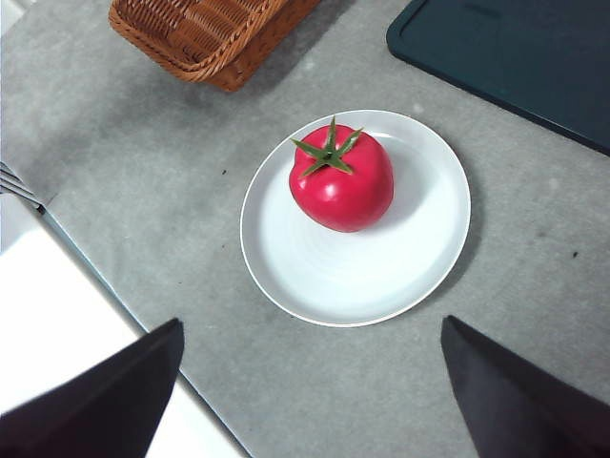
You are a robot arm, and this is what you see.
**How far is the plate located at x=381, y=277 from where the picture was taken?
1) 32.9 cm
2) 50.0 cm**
1)

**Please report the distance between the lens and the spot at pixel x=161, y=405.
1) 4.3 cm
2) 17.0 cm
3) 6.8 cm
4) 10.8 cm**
4)

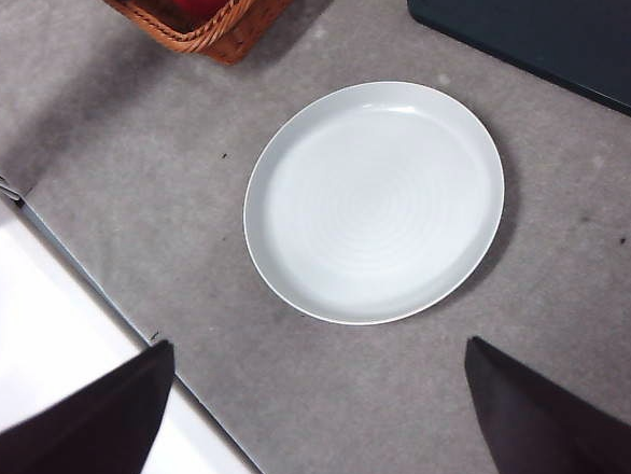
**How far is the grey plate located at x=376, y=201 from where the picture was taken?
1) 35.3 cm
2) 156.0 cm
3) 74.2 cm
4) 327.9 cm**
1)

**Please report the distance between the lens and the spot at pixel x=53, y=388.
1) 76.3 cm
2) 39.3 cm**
2)

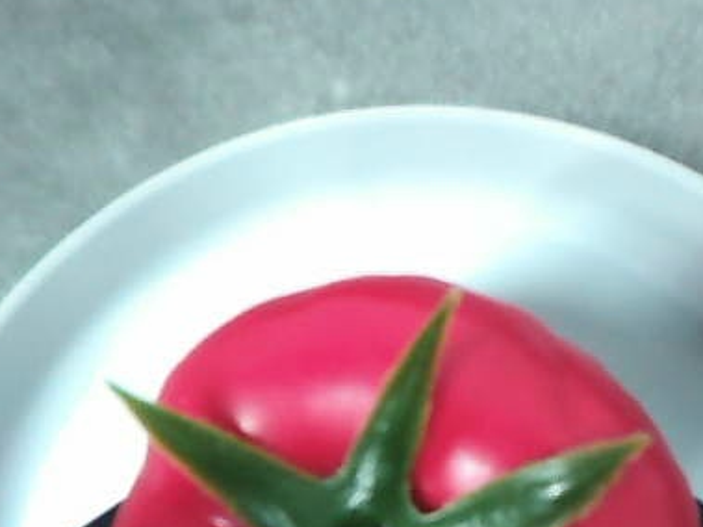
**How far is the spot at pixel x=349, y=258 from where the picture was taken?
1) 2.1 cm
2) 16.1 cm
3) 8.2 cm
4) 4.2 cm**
2)

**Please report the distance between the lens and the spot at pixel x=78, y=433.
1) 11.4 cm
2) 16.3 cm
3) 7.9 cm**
2)

